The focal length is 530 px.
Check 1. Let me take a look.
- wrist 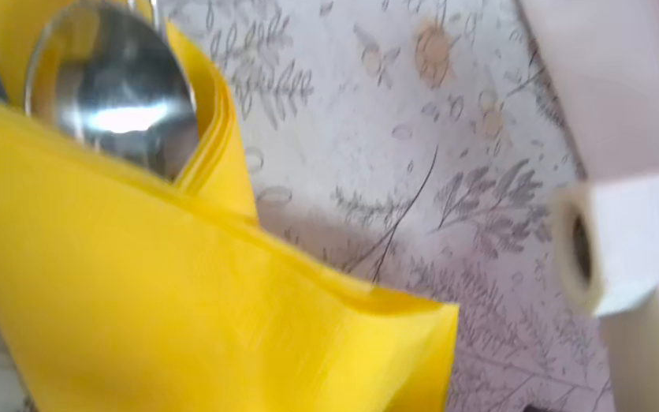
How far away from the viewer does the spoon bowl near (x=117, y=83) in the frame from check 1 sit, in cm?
11.4 cm.
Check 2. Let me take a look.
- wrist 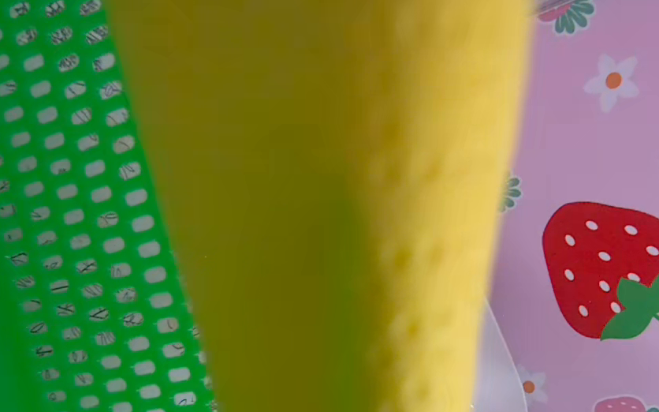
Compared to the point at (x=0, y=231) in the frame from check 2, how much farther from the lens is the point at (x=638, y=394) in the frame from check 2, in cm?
47.4 cm.
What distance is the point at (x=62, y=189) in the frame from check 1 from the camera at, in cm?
10.7 cm.
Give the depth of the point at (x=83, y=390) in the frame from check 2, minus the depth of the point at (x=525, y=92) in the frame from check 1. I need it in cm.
-6.4 cm.
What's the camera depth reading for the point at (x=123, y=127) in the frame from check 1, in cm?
11.4 cm.
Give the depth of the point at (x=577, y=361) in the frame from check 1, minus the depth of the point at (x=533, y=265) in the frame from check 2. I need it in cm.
-47.2 cm.
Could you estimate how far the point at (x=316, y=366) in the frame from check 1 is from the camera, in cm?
12.1 cm.
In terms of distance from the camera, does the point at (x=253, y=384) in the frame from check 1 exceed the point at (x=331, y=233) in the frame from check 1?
No.
